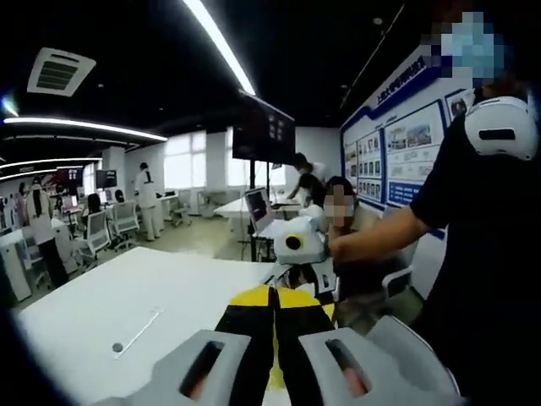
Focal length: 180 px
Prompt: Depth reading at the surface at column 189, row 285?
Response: Approx. 0.6 metres

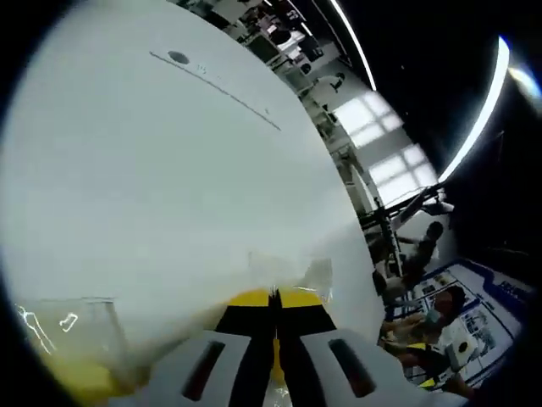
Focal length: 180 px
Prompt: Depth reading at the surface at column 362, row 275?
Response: Approx. 0.4 metres

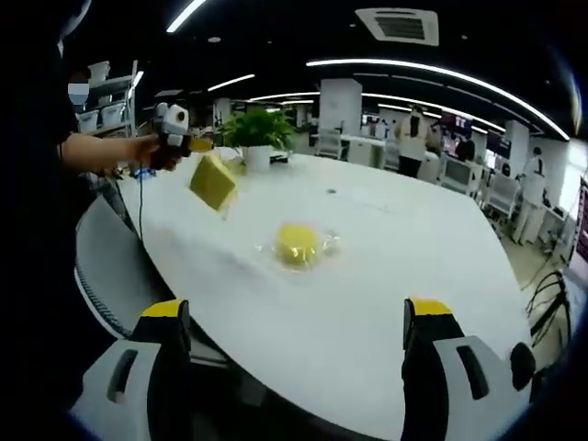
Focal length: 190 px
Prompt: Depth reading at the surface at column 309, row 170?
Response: Approx. 1.0 metres

